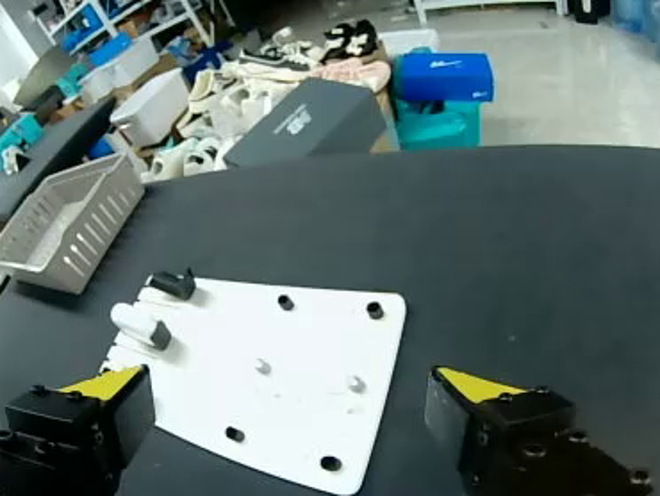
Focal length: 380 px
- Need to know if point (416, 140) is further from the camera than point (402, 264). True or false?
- True
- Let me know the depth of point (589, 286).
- 24.6 cm
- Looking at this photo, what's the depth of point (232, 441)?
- 25.7 cm
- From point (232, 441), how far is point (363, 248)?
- 20.3 cm
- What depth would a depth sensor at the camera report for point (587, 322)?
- 23.1 cm
